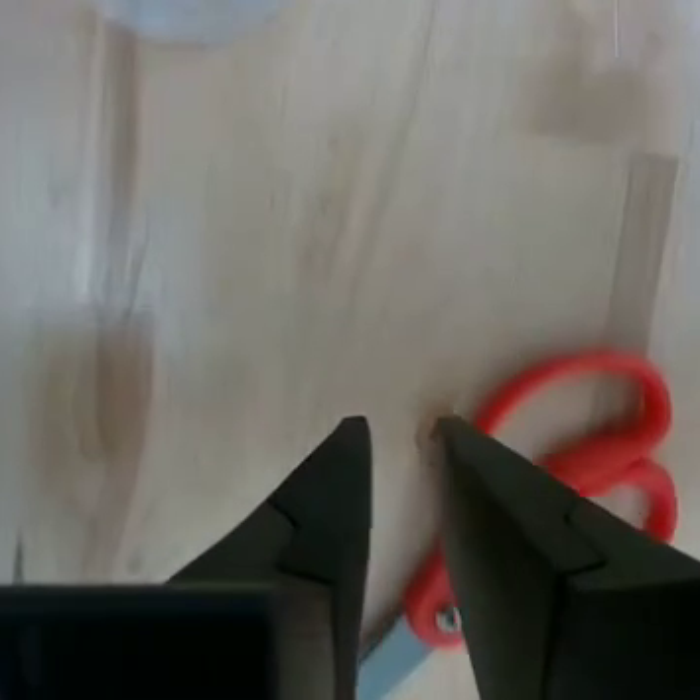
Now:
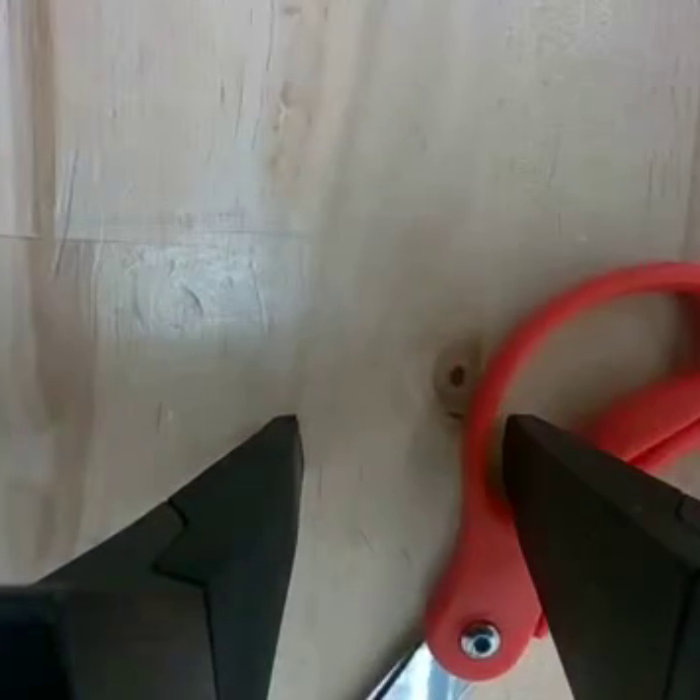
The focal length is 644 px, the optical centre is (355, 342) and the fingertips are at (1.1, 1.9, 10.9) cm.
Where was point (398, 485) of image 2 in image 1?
[396, 509]
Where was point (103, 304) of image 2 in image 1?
[158, 358]
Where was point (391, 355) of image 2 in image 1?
[390, 412]
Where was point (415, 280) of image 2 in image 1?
[410, 356]
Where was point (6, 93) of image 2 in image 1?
[93, 181]
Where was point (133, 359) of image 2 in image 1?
[181, 405]
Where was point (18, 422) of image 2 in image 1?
[76, 453]
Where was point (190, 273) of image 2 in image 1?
[232, 338]
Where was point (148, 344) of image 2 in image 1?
[195, 392]
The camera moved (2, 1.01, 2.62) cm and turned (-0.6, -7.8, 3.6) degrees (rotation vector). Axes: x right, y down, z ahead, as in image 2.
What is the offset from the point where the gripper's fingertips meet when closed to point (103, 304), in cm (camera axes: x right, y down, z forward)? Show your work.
In image 1: (158, 358)
Lens distortion: small
Corrected for the turn = (158, 358) rotated by (0.6, 7.8, -3.6) degrees = (252, 360)
Parallax in x = 252 - 103 = 149 px
Pixels from centre = 252 - 355 = -103 px
Depth = (focal length * move right - pixels from centre * move ahead) / parallax = (644 * 2 - (-103) * 2.62) / 149 = (1288 - (-269.86)) / 149 = 1557.86 / 149 = 10.5 cm
Right of the camera = (x - centre x) * depth / focal length = (103 - 355) * 10.5 / 644 = -4.1 cm
Down from the camera = (y - centre y) * depth / focal length = (304 - 342) * 10.5 / 644 = -0.6 cm
From the fingertips = (right, down, depth) - fingertips = (-4.1, -0.6, 10.5) - (1.1, 1.9, 10.9) = (-5.2, -2.5, -0.4) cm
Between the fingers? no
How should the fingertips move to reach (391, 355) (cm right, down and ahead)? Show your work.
In image 1: (390, 412)
Lens distortion: small
Corrected for the turn = (390, 412) rotated by (0.6, 7.8, -3.6) degrees = (483, 401)
Parallax in x = 483 - 391 = 92 px
Pixels from centre = 483 - 355 = 128 px
Depth = (focal length * move right - pixels from centre * move ahead) / parallax = (644 * 2 - 128 * 2.62) / 92 = (1288 - 335.36) / 92 = 952.64 / 92 = 10.4 cm
Right of the camera = (x - centre x) * depth / focal length = (391 - 355) * 10.4 / 644 = 0.6 cm
Down from the camera = (y - centre y) * depth / focal length = (355 - 342) * 10.4 / 644 = 0.2 cm
From the fingertips = (right, down, depth) - fingertips = (0.6, 0.2, 10.4) - (1.1, 1.9, 10.9) = (-0.5, -1.7, -0.5) cm
Between the fingers? maybe
